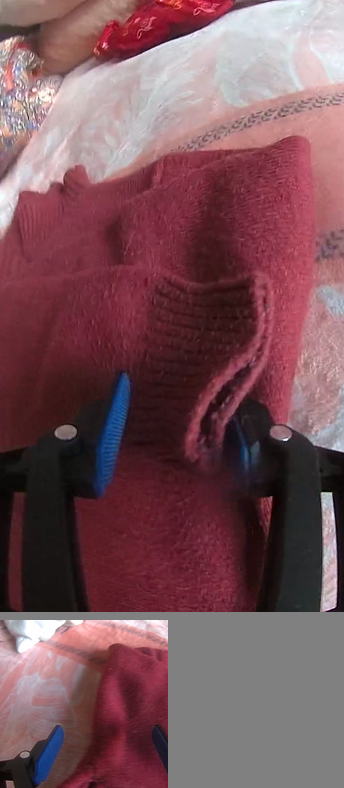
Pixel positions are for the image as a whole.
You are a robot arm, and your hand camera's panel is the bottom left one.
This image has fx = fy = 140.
estimated depth of the dark red knitted sweater at (164,711): 13.4 centimetres.
range to the point at (23,643): 23.0 centimetres.
the point at (111,771) depth (from camera): 11.1 centimetres.
dist the pink blanket at (6,693) to the dark red knitted sweater at (164,711): 22.8 centimetres.
which nearer the point at (147,751) vs the pink blanket at (6,693): The point at (147,751).
